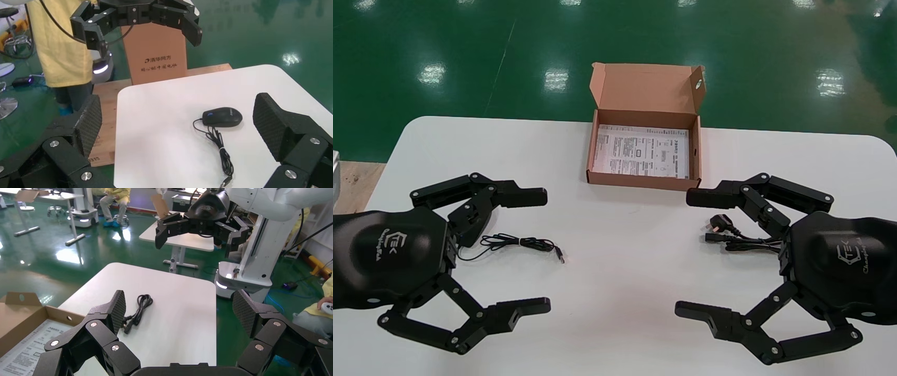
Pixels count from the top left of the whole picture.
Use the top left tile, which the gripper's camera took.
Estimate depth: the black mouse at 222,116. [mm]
551mm

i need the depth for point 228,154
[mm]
494mm

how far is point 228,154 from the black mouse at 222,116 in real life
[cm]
9.2cm

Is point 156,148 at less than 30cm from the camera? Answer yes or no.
No

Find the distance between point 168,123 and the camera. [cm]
57.7cm

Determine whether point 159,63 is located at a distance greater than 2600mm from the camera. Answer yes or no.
No

